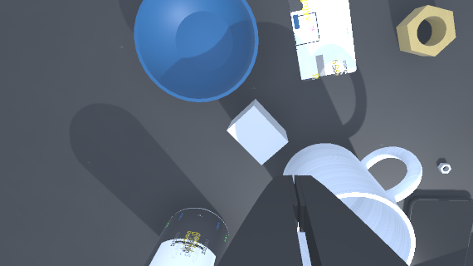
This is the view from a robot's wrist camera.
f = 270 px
1. The nut seen at x=446, y=169 right of the gripper? Return a boolean.
True
2. The bowl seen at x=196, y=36 right of the gripper? Return a boolean.
False
3. The nut seen at x=438, y=34 right of the gripper? Return a boolean.
True
